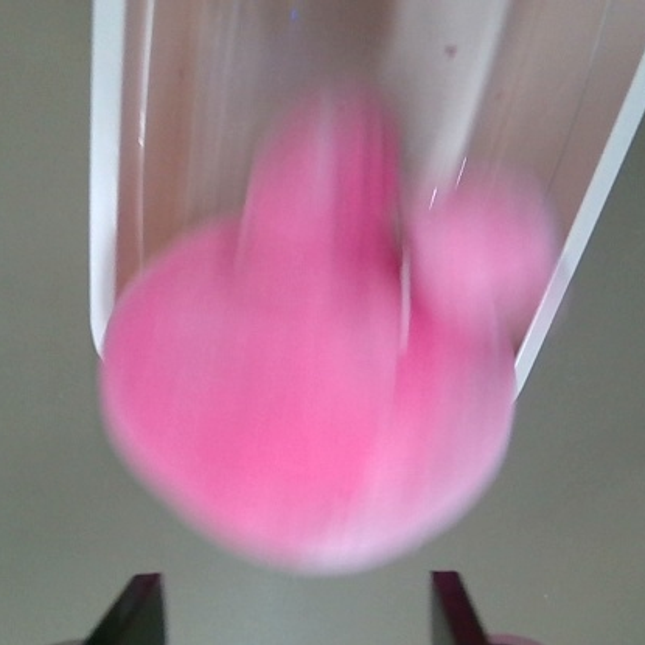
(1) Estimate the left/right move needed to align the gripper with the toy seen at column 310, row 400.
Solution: right by 1 mm
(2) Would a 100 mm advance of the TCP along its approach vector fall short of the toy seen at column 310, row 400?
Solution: no
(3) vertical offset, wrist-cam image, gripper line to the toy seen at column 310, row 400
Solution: up by 41 mm
